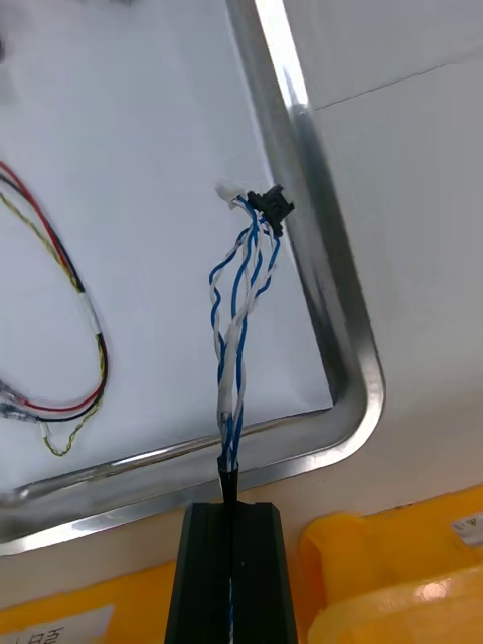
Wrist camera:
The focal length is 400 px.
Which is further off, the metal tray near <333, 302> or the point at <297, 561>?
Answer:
the point at <297, 561>
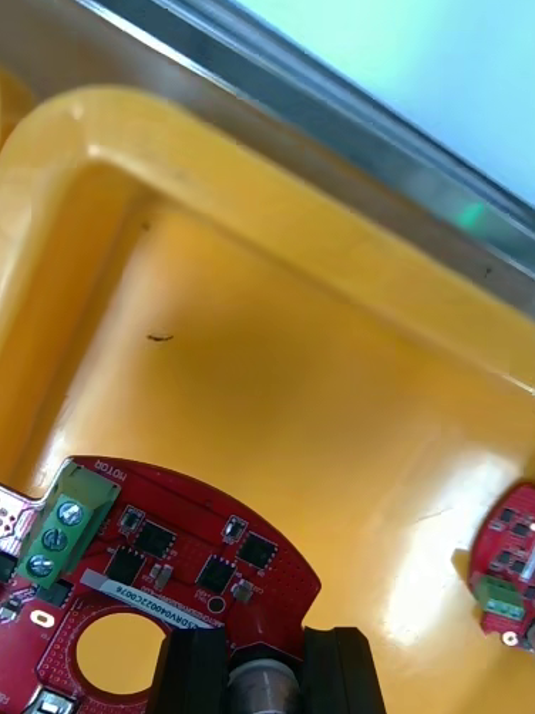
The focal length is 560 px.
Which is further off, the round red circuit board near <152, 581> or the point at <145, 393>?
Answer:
the point at <145, 393>
